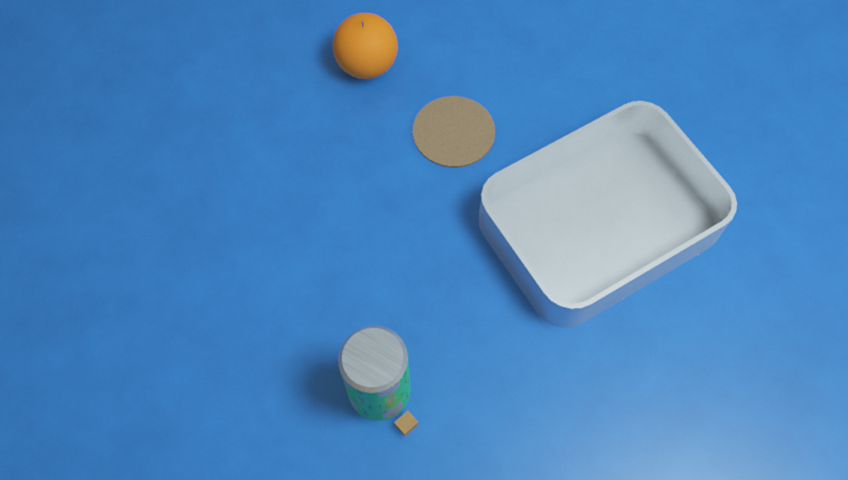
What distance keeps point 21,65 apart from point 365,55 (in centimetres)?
45.6

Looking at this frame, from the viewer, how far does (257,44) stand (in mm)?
1105

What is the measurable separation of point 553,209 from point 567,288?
0.101 meters

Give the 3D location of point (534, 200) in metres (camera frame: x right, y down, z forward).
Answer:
(0.131, -0.047, 1.000)

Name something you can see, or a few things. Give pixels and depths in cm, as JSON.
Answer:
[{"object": "coaster", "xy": [453, 131], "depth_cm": 104.1}, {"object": "block", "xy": [406, 423], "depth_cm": 87.9}]

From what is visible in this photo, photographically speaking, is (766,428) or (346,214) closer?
(766,428)

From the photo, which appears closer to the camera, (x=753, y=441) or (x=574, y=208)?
(x=753, y=441)

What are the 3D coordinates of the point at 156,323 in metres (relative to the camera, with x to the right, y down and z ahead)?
(-0.298, 0.093, 0.941)

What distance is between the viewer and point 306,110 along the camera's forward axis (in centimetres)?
106.0

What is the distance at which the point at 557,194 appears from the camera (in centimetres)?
100.3

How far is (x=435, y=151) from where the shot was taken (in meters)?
1.029

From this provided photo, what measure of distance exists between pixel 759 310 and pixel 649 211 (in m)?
0.165

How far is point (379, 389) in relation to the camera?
2.576 ft

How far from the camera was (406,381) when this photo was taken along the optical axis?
829mm

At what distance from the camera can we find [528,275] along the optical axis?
2.974 ft

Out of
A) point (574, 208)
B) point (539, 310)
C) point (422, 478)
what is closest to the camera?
point (422, 478)

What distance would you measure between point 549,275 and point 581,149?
0.543 ft

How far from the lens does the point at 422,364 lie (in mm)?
919
